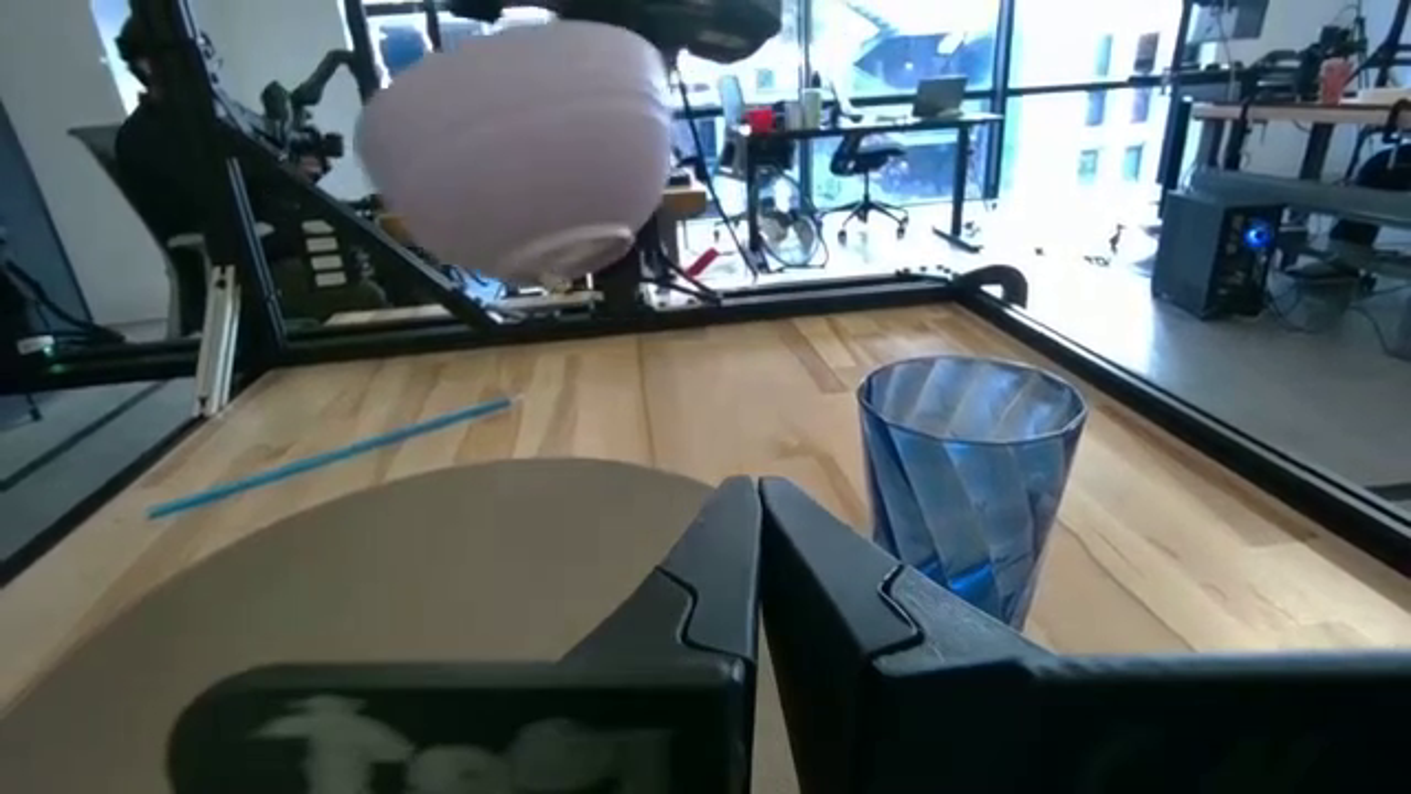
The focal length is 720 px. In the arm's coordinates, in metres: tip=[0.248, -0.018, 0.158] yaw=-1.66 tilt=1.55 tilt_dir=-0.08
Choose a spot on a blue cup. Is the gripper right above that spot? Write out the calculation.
Blue cup: at (973, 420)
Spot straight below the gripper: below the image
Gap right in the image: about 0.101 m
Gap up in the image: about 0.195 m
Image right, in the arm's axes = (cos(yaw), sin(yaw)) = (cos(-1.66), sin(-1.66)) = (-0.089, -0.996)
Image up, in the arm's axes = (-sin(yaw), cos(yaw)) = (0.996, -0.089)
Move = gap right * image right + gap up * image up = 0.101 * (-0.089, -0.996) + 0.195 * (0.996, -0.089) = (0.185, -0.118) m
Target = tip + move = (0.248, -0.018) + (0.185, -0.118) = (0.433, -0.136) m
Length of the move = sqrt(0.185^2 + (-0.118)^2) = 0.219 m
Lined up (within 0.02 m)? 0.219 >= 0.02, so no
